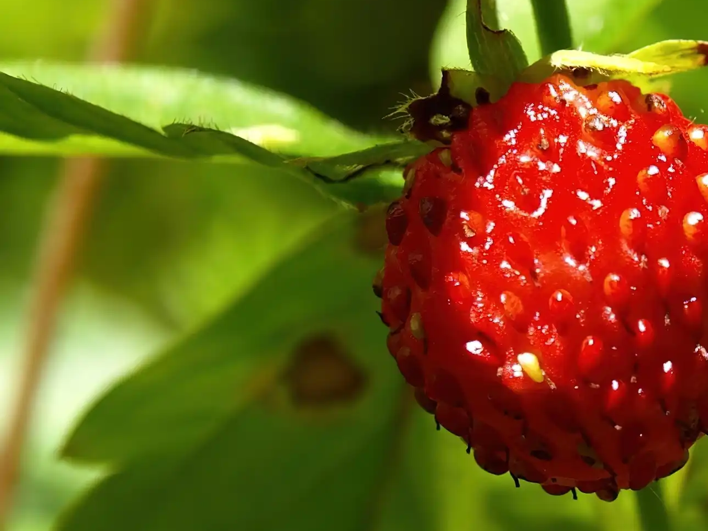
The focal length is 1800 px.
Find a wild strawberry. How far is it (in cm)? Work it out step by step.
Pixel: (570, 284)
Edges: (567, 78), (570, 489)
Apparent size = sqrt((570 - 567)^2 + (489 - 78)^2) = 411 px
Physical size ≈ 1.3 cm
Distance from the camera = focal length * physical size / apparent size = 1800 * 1.3 / 411 = 5.7 cm
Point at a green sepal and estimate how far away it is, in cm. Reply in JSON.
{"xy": [629, 63], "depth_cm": 5.6}
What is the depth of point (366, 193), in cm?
6.2
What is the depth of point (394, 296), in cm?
5.8
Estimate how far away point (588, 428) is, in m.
0.06
